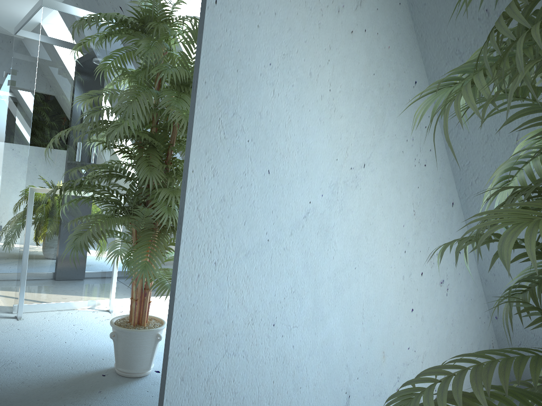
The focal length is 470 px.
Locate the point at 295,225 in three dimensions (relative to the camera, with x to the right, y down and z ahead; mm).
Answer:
(83, 79, 1611)

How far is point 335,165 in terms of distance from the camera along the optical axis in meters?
1.70

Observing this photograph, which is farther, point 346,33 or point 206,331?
point 346,33

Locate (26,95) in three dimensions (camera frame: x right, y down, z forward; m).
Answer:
(-0.57, -0.25, 1.09)

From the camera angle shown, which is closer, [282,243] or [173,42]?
[173,42]

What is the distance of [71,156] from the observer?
116cm

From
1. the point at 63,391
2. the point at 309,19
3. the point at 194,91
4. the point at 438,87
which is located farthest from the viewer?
the point at 309,19

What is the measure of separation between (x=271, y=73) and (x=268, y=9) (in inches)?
7.6

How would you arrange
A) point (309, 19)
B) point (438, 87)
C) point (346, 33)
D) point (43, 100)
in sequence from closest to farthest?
point (438, 87), point (43, 100), point (309, 19), point (346, 33)

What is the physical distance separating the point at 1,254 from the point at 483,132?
5.83 ft

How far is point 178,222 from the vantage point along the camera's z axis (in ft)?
4.45

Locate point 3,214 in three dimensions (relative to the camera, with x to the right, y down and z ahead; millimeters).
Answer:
(-616, 27, 1083)

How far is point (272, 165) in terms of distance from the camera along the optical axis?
153 centimetres

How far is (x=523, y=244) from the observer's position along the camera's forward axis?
2109 mm

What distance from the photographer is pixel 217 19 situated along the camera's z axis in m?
1.36

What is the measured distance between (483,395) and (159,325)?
3.07 feet

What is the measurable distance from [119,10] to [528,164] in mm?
1065

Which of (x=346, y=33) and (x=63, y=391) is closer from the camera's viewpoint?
(x=63, y=391)

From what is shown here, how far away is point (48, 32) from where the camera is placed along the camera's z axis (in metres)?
1.11

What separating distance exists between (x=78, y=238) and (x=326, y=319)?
3.14 feet

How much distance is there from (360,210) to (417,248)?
1.40ft

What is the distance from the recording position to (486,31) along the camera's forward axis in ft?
5.60

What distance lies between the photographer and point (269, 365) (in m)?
1.60
